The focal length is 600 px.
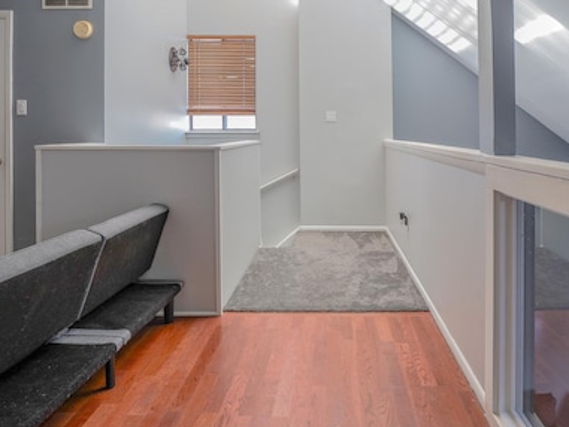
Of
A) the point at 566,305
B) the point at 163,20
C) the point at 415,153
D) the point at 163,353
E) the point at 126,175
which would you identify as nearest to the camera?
the point at 566,305

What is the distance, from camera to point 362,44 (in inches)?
254

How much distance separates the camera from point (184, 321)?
134 inches

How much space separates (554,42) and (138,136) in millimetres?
3309

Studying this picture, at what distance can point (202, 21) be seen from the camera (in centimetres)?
701

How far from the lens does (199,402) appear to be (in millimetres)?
2328

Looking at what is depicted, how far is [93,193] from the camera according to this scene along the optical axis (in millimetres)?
3440

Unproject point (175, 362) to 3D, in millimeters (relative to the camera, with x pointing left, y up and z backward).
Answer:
(507, -686, -2765)

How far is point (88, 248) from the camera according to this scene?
2137 mm

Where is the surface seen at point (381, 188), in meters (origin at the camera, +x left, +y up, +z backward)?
(-1.04, 0.27, -6.53)

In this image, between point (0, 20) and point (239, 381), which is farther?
point (0, 20)

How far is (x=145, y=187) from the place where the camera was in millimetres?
3423

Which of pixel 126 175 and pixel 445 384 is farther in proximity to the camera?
pixel 126 175

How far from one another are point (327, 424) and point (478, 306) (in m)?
0.73

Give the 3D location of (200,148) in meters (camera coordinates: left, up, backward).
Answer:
(0.48, 0.37, -3.38)

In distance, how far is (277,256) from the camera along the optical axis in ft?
16.5

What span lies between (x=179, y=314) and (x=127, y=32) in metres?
2.57

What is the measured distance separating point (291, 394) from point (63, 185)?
75.2 inches

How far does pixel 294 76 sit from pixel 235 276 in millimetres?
3635

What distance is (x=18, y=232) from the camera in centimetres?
430

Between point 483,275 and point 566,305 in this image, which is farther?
point 483,275

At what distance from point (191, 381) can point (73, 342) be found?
529 mm

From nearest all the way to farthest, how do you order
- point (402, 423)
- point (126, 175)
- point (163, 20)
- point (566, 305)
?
point (566, 305) < point (402, 423) < point (126, 175) < point (163, 20)
